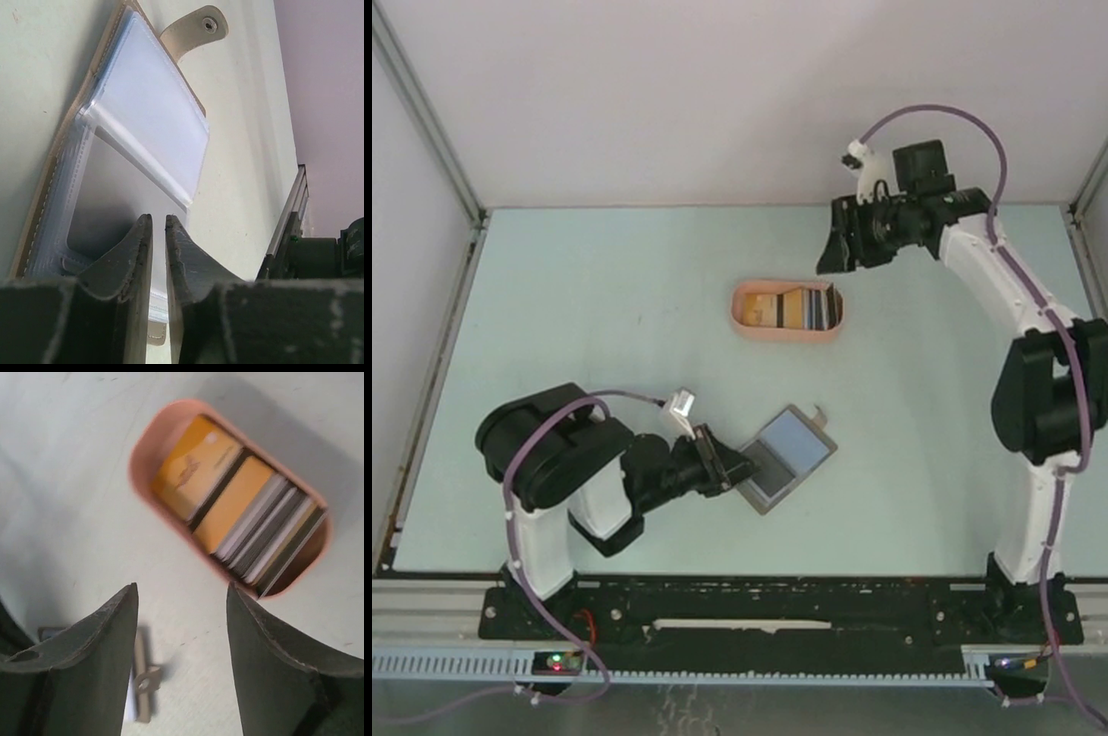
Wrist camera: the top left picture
the card holder located at [141, 129] camera depth: 0.158 m
range the surface at [192, 41] to the card holder located at [141, 129]: 0.077 m
closest between the surface at [114, 153] and the surface at [281, 22]: The surface at [114, 153]
camera depth of the surface at [195, 151]: 0.208 m
the surface at [76, 75] vs the surface at [223, 222] closest: The surface at [76, 75]
camera depth of the surface at [355, 265]: 0.410 m
